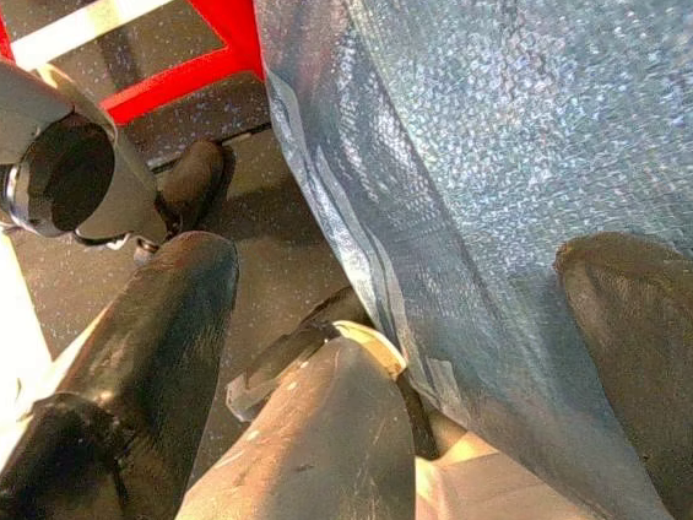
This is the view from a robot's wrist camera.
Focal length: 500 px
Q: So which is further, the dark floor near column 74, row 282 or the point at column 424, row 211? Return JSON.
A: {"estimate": "dark floor near column 74, row 282"}
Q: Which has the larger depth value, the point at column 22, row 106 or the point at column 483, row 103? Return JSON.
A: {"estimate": "point at column 22, row 106"}
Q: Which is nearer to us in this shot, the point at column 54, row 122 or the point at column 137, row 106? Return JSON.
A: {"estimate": "point at column 54, row 122"}
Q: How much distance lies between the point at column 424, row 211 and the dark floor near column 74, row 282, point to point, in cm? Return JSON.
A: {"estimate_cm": 74.4}
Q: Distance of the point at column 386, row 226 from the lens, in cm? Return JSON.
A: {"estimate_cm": 24.4}
